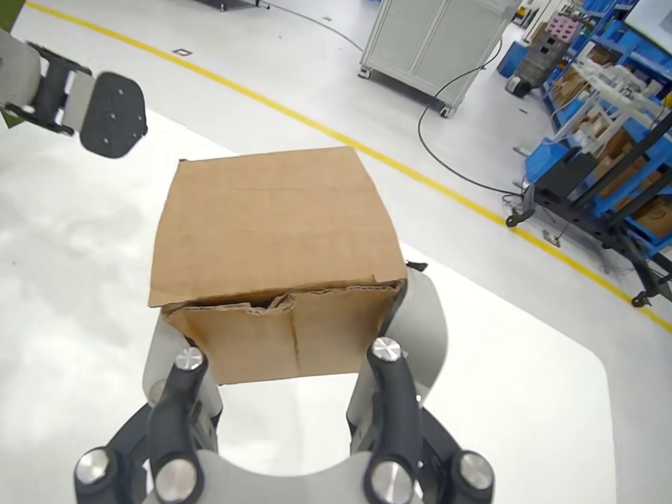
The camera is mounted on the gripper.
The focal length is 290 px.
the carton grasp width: 8 centimetres
